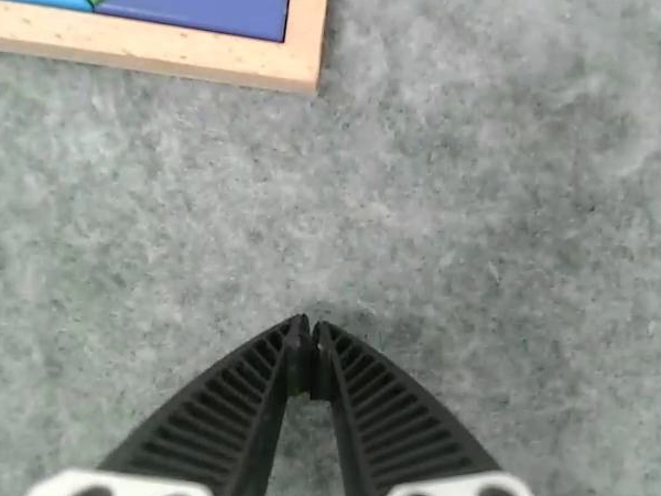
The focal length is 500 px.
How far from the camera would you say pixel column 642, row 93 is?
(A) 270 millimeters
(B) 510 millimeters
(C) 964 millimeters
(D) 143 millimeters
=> D
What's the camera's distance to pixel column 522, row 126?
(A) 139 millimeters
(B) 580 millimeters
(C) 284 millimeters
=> A
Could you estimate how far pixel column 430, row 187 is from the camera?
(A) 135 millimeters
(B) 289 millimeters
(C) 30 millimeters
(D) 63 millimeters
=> A
